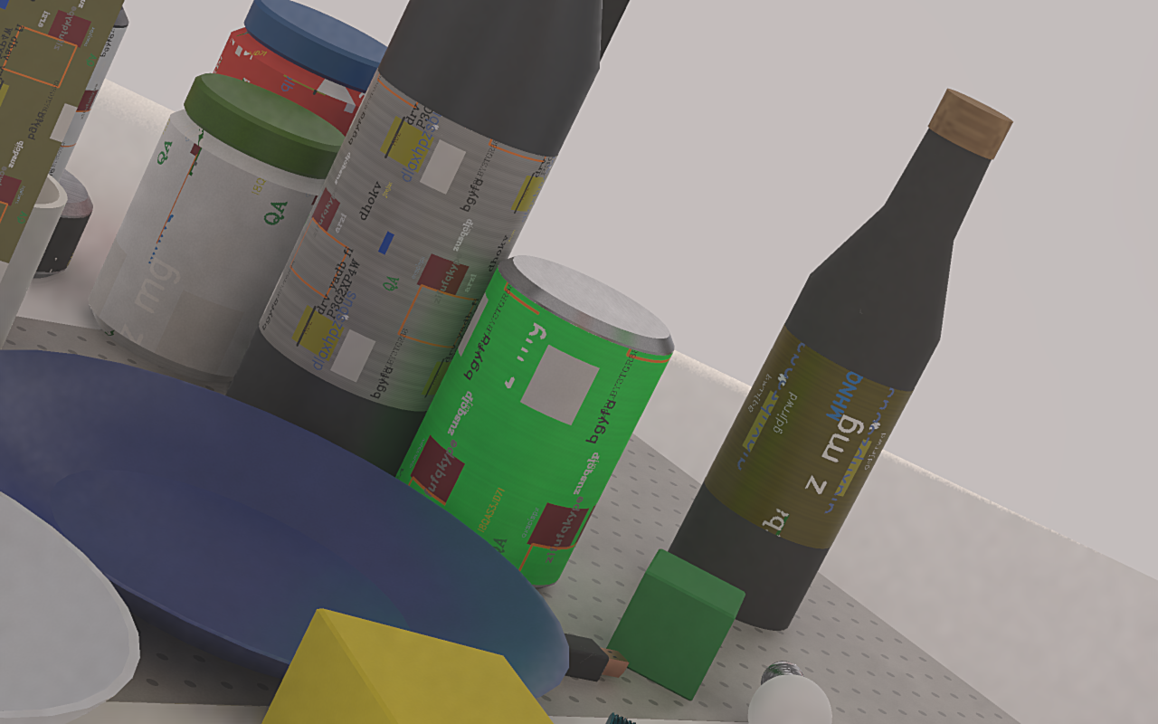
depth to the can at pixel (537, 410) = 40.3 inches
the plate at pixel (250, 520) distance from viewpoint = 38.4 inches
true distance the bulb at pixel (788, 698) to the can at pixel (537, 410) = 5.5 inches
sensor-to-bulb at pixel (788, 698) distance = 39.4 inches
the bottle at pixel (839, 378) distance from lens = 44.1 inches
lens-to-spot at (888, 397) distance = 44.4 inches
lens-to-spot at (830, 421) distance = 44.3 inches
